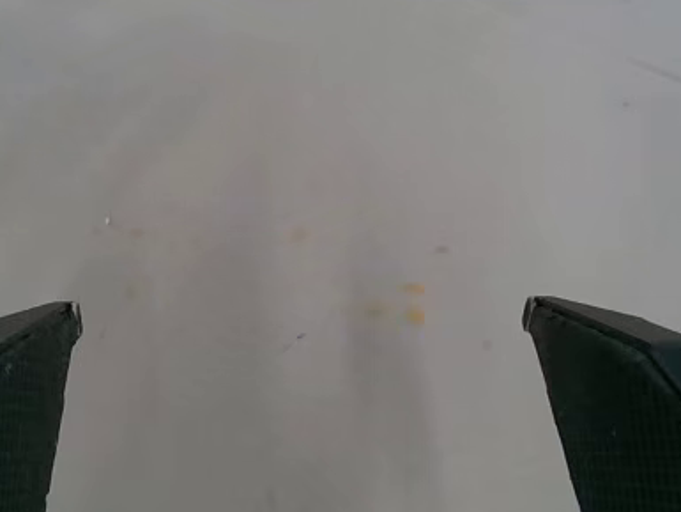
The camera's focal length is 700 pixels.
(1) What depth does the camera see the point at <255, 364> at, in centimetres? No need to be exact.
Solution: The point at <255, 364> sits about 20 centimetres away.
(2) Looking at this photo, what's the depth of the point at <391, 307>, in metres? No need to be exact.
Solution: 0.22 metres from the camera.
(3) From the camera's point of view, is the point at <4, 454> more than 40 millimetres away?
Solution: Yes.
